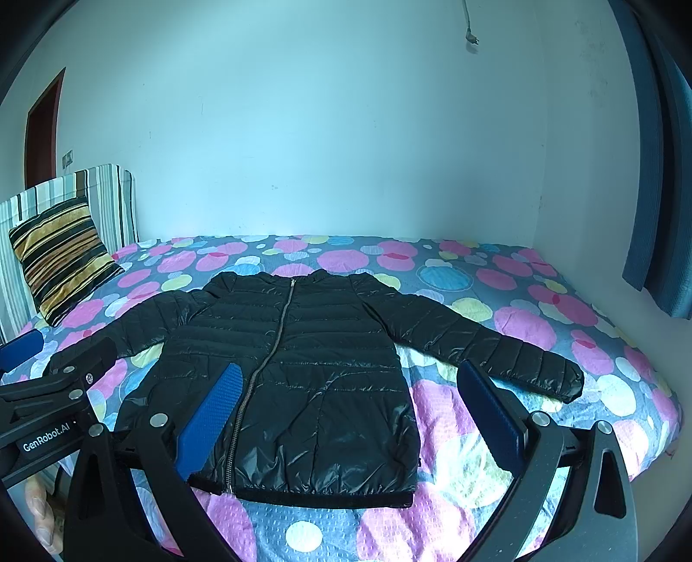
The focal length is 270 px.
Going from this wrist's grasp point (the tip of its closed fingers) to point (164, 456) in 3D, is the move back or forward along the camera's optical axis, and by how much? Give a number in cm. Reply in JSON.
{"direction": "back", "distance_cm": 8.2}

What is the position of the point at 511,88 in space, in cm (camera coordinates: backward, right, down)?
(-69.2, 65.8, -81.9)

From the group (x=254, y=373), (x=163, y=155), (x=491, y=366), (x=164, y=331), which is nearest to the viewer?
(x=254, y=373)

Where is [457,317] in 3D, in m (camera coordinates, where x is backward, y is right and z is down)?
(-0.520, 0.224, 0.057)

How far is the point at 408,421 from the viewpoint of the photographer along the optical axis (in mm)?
293

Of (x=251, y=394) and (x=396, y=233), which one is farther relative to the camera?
(x=396, y=233)

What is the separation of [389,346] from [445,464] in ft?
0.719

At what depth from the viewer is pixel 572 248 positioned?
0.732m

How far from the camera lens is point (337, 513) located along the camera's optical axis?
0.193 metres

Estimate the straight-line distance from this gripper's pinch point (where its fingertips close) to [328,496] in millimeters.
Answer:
178

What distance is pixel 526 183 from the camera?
0.879 m

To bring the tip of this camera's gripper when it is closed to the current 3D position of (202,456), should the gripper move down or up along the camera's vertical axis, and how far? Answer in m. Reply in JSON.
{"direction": "down", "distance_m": 0.019}

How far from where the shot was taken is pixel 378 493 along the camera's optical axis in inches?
7.91

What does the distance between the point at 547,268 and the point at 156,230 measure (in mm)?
1732

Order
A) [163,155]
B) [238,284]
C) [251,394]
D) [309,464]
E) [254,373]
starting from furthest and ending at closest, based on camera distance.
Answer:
[163,155], [238,284], [254,373], [251,394], [309,464]

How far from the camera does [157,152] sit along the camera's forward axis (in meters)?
0.847

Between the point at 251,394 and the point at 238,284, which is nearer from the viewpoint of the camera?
the point at 251,394

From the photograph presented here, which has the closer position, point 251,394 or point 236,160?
point 251,394

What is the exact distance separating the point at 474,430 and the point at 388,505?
16.2 centimetres

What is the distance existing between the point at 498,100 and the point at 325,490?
1244mm

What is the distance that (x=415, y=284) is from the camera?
681 mm

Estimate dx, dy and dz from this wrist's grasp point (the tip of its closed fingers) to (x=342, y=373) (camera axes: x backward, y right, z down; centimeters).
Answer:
(-23.8, -1.2, 8.4)

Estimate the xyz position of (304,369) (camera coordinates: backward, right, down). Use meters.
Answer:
(-0.368, -0.066, 0.116)

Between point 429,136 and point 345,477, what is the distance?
101.9cm

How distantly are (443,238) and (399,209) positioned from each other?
0.216m

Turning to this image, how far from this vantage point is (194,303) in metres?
0.511

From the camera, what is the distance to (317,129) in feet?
2.754
